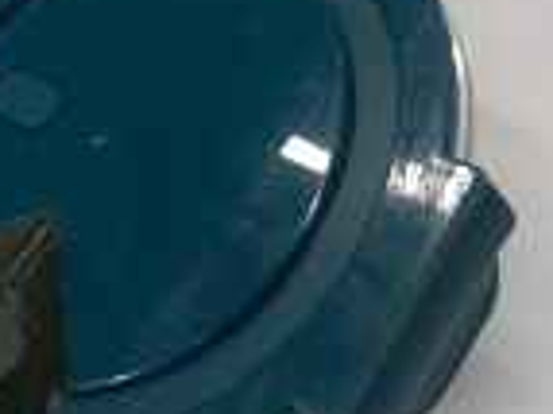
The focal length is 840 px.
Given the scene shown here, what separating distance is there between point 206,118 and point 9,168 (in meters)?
0.050

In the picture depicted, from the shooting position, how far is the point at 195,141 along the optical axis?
0.548 feet

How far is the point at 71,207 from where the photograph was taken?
0.175 m

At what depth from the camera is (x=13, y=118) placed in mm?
192

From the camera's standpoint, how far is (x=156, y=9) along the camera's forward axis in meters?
0.188

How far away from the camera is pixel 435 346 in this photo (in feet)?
0.460

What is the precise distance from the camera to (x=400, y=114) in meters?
0.150

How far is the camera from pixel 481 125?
22.6cm

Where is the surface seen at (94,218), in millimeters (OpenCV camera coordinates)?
(-37, 2, 171)

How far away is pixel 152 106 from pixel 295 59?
0.107 feet

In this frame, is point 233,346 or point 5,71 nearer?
point 233,346

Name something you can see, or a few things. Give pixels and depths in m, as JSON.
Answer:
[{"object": "container", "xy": [175, 164], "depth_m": 0.167}]

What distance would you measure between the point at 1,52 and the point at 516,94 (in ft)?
0.435

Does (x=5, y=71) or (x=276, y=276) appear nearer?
(x=276, y=276)

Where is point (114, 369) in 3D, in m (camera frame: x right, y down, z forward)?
(-0.030, 0.030, 0.153)

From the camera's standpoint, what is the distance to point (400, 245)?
5.48 inches

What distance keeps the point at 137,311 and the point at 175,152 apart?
3.3cm
